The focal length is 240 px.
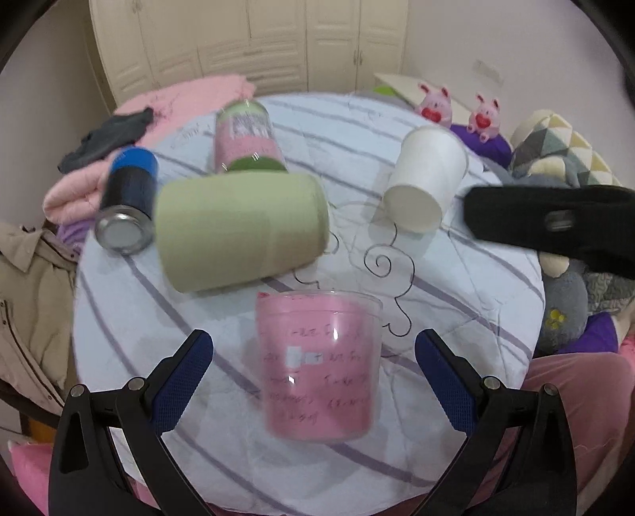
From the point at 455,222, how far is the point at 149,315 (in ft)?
0.909

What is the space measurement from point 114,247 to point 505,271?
35.9 cm

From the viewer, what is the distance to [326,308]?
10.0 centimetres

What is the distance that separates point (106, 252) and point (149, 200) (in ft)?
0.266

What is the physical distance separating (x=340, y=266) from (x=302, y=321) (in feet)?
0.289

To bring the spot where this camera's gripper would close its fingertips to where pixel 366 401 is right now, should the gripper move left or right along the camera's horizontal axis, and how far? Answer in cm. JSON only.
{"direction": "right", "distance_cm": 2.4}

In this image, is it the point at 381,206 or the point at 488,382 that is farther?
the point at 381,206

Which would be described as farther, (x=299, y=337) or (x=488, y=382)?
(x=299, y=337)

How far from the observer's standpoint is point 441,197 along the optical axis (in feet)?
0.520

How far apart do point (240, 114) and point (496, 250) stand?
10.94 inches

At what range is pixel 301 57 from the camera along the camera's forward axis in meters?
1.331

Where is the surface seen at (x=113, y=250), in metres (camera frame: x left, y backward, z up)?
(0.188, -0.176, 0.010)

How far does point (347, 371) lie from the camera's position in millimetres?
94

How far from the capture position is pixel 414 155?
0.177 meters

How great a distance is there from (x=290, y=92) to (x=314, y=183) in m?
1.904

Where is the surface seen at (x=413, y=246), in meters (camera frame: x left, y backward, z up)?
(-0.083, -0.189, 0.012)

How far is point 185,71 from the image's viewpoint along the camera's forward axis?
1200mm

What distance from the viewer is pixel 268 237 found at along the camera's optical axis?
0.450 ft

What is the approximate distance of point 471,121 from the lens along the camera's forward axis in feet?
1.913

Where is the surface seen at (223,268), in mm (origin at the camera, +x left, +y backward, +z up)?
(52, -138, -4)

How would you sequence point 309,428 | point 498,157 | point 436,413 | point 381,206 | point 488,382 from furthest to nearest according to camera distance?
point 498,157 > point 381,206 > point 436,413 > point 309,428 > point 488,382

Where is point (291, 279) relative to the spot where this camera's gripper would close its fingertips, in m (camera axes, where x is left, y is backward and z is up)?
(0.015, -0.044, 0.022)

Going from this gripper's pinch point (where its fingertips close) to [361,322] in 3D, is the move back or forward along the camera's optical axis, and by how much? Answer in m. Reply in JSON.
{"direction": "back", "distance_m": 0.028}

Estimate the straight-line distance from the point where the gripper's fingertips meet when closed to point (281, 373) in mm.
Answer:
39

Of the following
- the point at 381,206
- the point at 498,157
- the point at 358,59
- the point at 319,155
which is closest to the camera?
the point at 381,206

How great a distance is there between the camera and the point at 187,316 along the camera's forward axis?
157mm

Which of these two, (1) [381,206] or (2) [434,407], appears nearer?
(2) [434,407]
